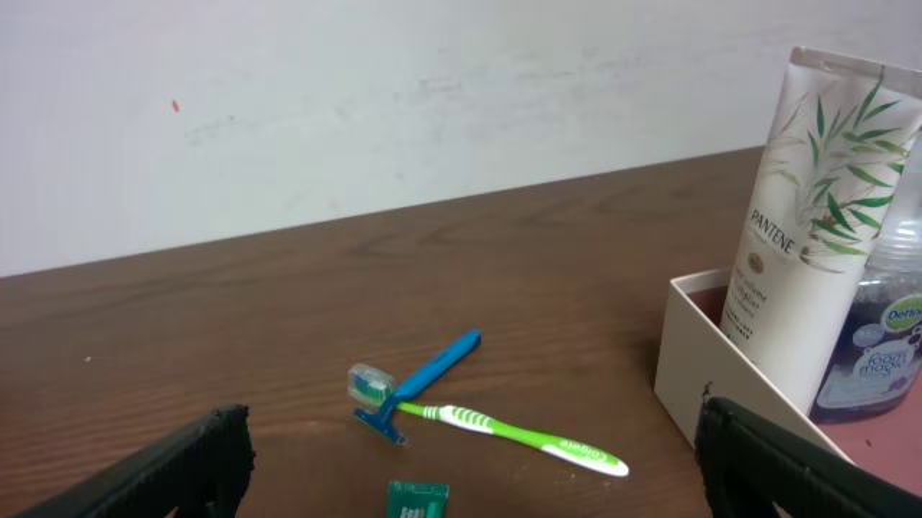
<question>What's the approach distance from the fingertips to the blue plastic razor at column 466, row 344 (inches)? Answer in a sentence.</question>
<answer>The remaining forward travel before the fingers are even with the blue plastic razor at column 466, row 344 is 8.9in.</answer>
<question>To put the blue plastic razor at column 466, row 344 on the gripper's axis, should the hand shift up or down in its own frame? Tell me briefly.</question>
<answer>Move down.</answer>
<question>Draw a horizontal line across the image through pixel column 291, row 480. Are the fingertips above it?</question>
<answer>Yes.</answer>
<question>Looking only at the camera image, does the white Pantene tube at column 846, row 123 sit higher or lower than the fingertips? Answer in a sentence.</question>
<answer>The white Pantene tube at column 846, row 123 is higher in the camera image.</answer>
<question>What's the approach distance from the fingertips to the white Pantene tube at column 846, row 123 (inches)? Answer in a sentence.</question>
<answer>The remaining forward travel before the fingers are even with the white Pantene tube at column 846, row 123 is 4.2in.</answer>
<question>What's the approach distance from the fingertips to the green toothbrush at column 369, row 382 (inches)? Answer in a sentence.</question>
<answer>The remaining forward travel before the fingers are even with the green toothbrush at column 369, row 382 is 7.1in.</answer>
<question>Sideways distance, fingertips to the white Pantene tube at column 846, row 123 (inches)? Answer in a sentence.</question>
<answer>To line the gripper up with the white Pantene tube at column 846, row 123, it needs to move 5.6in right.</answer>
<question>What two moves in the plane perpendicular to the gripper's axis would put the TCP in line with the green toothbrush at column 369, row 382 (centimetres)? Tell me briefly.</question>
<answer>The gripper should go 6.5cm left and 14.3cm down.</answer>
